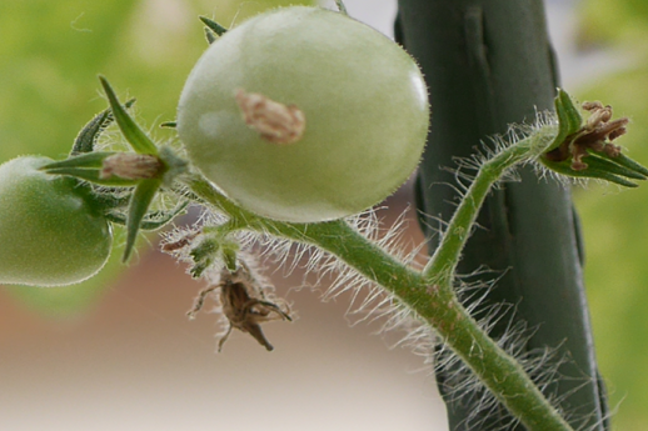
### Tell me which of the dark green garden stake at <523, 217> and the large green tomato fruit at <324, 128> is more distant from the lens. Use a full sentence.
From the camera's viewpoint, the farther of the dark green garden stake at <523, 217> and the large green tomato fruit at <324, 128> is the dark green garden stake.

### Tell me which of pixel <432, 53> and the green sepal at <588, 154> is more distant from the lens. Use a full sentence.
From the camera's viewpoint, the farther of pixel <432, 53> and the green sepal at <588, 154> is pixel <432, 53>.

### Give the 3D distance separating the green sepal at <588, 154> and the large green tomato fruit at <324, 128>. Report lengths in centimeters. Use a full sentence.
Taking depth into account, the green sepal at <588, 154> and the large green tomato fruit at <324, 128> are 2.3 centimeters apart.

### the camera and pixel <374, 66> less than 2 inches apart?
No.

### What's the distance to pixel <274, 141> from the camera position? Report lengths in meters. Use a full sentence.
The distance from the camera to pixel <274, 141> is 0.099 meters.

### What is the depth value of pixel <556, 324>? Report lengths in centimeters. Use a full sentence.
From the lens, pixel <556, 324> is about 13.2 centimeters away.

